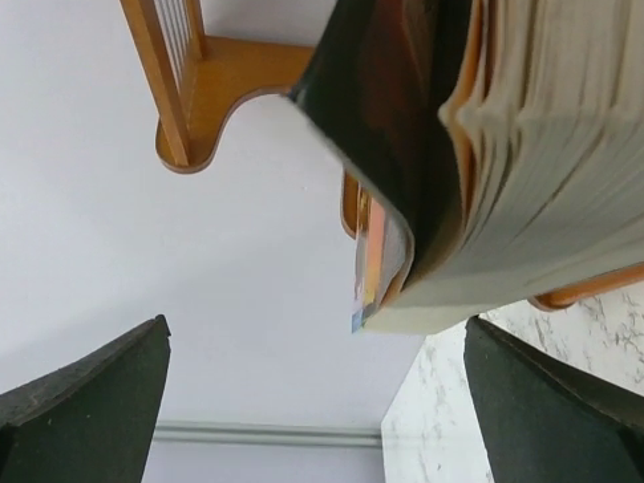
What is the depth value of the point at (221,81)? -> roughly 38.1 centimetres
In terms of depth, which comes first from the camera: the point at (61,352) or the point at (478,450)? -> the point at (478,450)
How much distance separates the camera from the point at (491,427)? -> roughly 12.5 centimetres
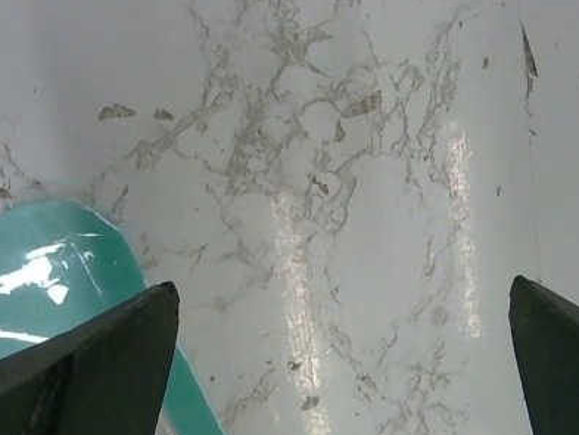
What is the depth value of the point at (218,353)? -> roughly 30.4 centimetres
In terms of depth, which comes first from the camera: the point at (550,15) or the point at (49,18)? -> the point at (49,18)
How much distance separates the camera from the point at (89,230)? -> roughly 27.8 centimetres
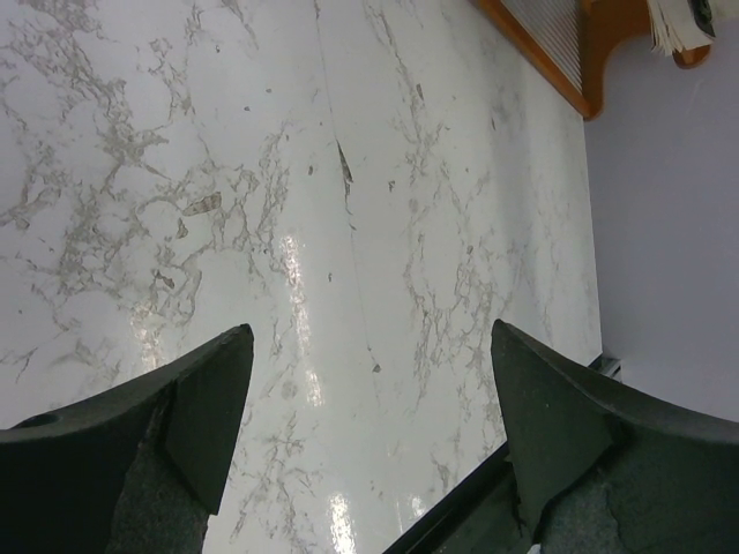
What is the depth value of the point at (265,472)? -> roughly 29.8 centimetres
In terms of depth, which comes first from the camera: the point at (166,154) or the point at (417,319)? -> the point at (166,154)
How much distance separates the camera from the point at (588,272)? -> roughly 70.5 centimetres
